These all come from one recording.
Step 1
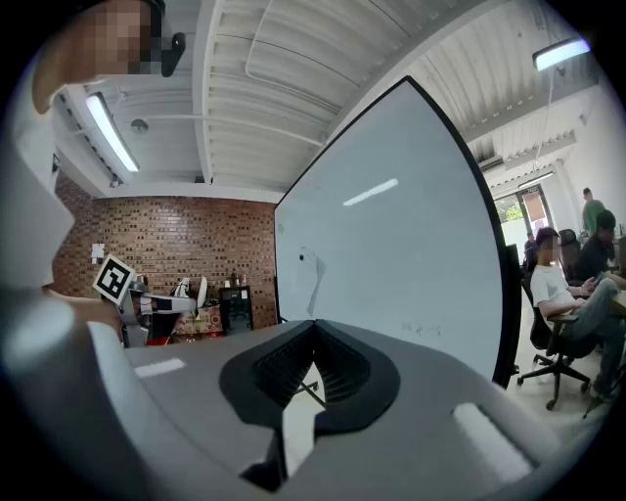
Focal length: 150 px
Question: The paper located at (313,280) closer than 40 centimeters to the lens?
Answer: nope

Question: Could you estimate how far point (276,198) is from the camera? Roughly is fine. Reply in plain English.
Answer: Point (276,198) appears at a camera distance of 246 centimeters.

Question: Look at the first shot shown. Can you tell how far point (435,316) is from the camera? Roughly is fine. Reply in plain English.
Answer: The camera depth at point (435,316) is 26 centimeters.

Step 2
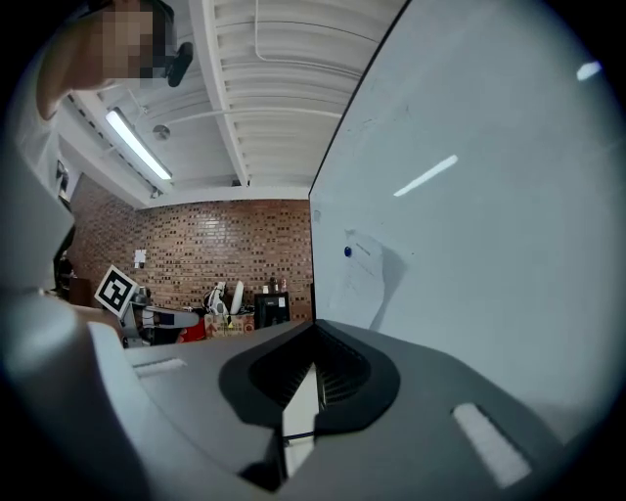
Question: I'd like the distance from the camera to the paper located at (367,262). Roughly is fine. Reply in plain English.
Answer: The distance between the lens and the paper located at (367,262) is 33 centimeters.

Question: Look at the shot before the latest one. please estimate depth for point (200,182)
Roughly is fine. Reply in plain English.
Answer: Measured from the camera, point (200,182) is 196 centimeters away.

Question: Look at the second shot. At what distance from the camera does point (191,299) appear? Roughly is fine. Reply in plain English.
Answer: Seen from the camera, point (191,299) lies at a depth of 173 centimeters.

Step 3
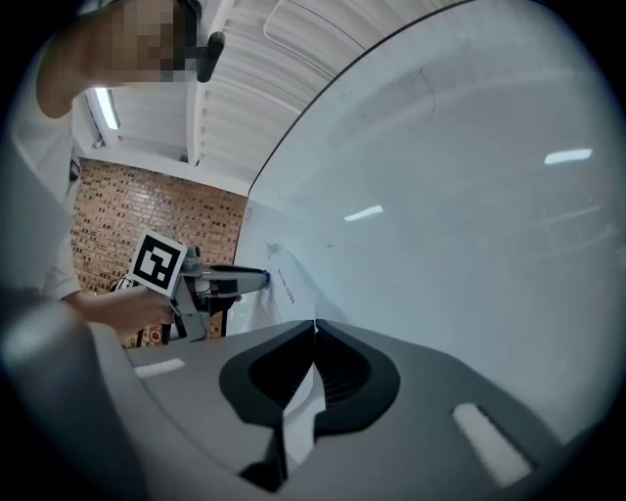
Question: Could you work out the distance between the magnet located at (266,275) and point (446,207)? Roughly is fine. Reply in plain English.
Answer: Taking depth into account, the magnet located at (266,275) and point (446,207) are 24 centimeters apart.

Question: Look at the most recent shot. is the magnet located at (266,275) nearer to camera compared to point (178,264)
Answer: nope

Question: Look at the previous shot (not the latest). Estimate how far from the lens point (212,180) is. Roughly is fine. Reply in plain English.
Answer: Point (212,180) is at a depth of 209 centimeters.

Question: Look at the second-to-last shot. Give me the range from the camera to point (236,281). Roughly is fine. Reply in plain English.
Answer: The distance from the camera to point (236,281) is 192 centimeters.

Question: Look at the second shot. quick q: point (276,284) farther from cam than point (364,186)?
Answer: yep

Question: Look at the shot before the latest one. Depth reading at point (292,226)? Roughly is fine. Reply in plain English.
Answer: As far as I can tell, point (292,226) is 213 centimeters from the camera.

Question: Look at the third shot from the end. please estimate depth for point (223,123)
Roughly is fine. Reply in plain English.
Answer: From where the picture was taken, point (223,123) is about 118 centimeters away.

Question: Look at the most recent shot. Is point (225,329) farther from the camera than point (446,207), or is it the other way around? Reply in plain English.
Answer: When point (225,329) and point (446,207) are compared by camera distance, the farther is point (225,329).

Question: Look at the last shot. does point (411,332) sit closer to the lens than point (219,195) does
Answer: yep

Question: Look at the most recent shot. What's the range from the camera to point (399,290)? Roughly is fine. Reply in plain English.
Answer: Relative to the camera, point (399,290) sits at a depth of 8 centimeters.

